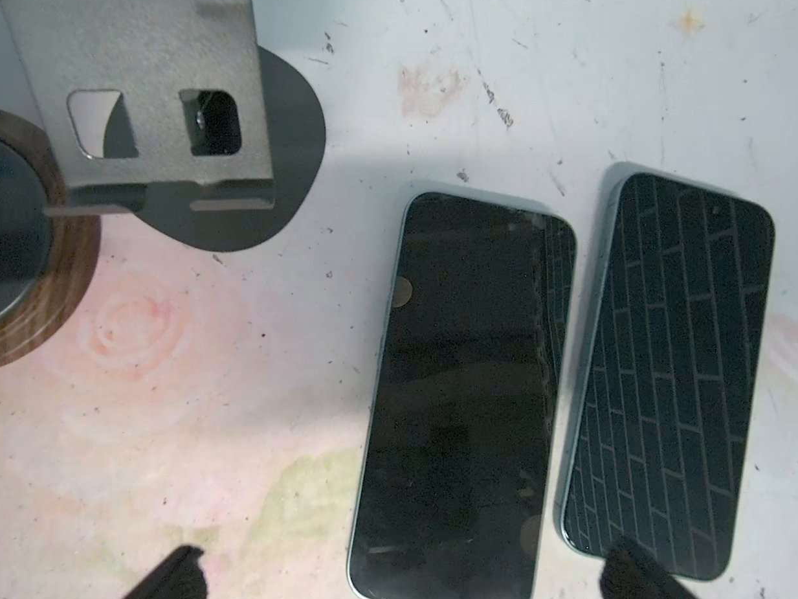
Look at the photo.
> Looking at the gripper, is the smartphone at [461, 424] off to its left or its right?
right
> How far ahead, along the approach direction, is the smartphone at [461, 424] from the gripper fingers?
7.0 cm
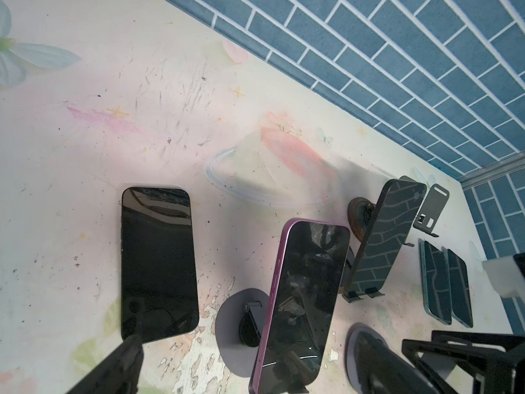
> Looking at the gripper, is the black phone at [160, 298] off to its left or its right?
left
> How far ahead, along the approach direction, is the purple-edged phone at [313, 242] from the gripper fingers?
8.8 cm
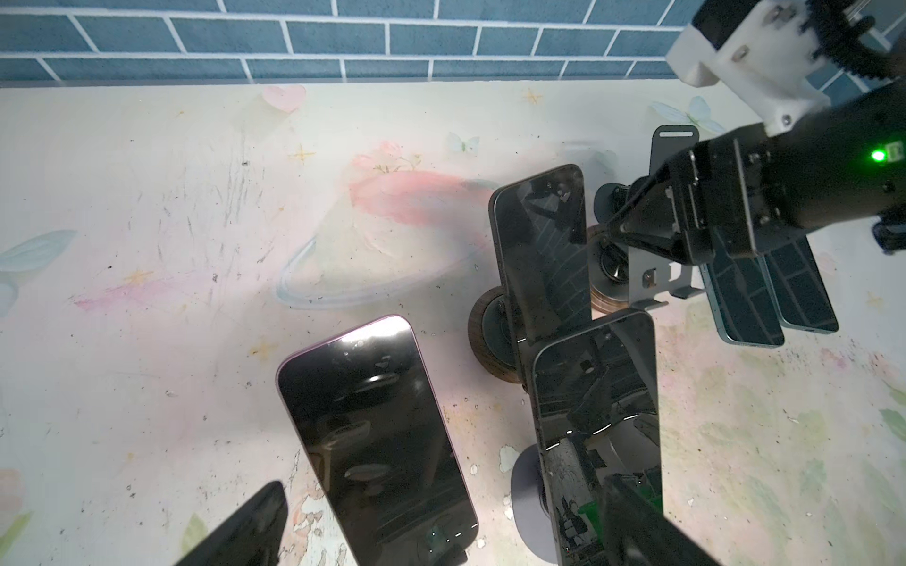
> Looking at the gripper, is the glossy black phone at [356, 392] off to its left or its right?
left
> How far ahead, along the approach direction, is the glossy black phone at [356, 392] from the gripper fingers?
6.8 cm
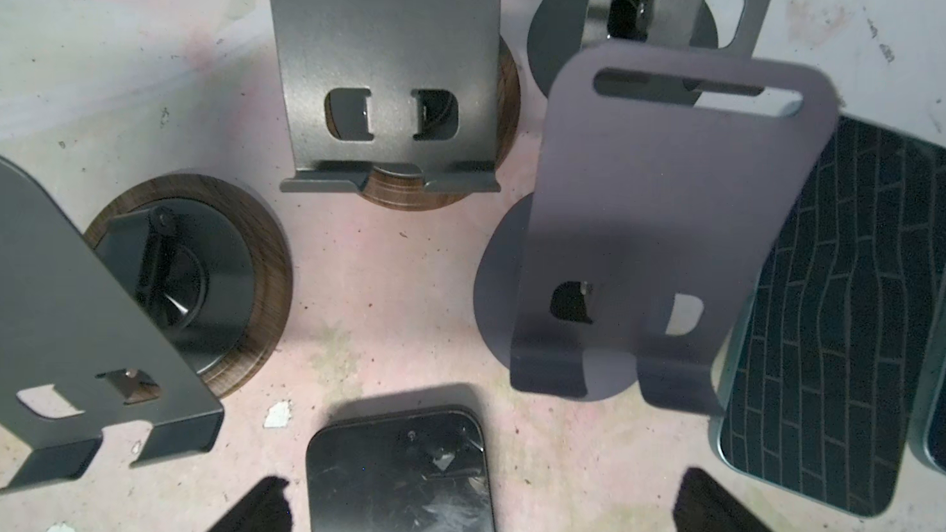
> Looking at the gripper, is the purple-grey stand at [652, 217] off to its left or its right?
right
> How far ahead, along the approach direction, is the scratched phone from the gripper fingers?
4.9 cm
